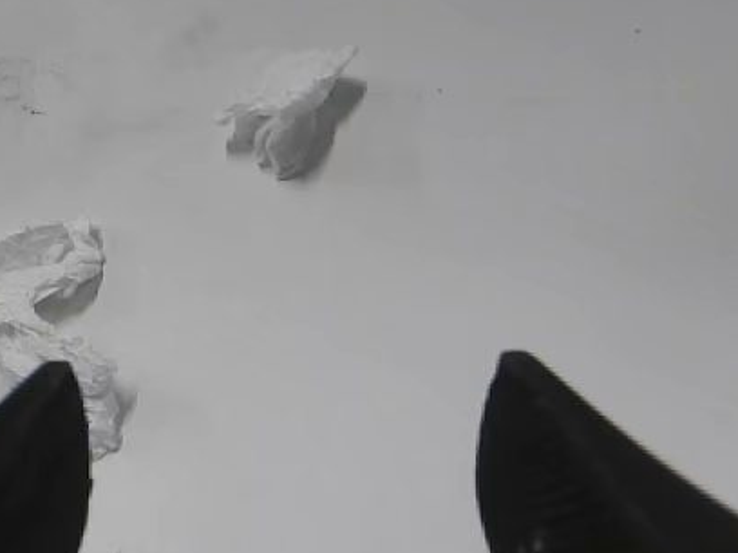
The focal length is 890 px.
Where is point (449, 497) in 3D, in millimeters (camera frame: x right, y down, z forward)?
(28, 79, 324)

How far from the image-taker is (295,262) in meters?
0.391

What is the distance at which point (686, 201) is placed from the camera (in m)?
0.431

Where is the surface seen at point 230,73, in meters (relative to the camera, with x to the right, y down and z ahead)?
(-0.075, -0.111, 0.475)

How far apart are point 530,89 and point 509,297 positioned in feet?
0.474

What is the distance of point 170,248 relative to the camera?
1.285 feet

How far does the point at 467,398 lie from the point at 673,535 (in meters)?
0.272

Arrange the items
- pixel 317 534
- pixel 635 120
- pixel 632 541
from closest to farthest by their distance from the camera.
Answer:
pixel 632 541 < pixel 317 534 < pixel 635 120

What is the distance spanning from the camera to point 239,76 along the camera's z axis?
18.66 inches

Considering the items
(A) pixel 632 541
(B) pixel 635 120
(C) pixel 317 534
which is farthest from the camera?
(B) pixel 635 120

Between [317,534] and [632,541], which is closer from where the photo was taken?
[632,541]

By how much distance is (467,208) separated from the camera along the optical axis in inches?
16.47

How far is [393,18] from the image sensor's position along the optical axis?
51.5 centimetres

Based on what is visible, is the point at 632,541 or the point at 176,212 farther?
the point at 176,212

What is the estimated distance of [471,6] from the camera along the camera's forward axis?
0.525 m

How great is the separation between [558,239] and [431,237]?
0.188 ft

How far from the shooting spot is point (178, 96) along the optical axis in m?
0.460

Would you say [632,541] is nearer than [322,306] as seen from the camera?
Yes

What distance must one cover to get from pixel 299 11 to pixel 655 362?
285 mm

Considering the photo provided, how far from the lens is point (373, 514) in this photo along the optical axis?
0.318 meters

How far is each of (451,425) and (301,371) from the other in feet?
0.203

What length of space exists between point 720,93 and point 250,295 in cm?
27.9

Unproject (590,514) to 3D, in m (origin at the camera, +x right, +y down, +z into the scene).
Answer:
(0.021, 0.023, 0.089)
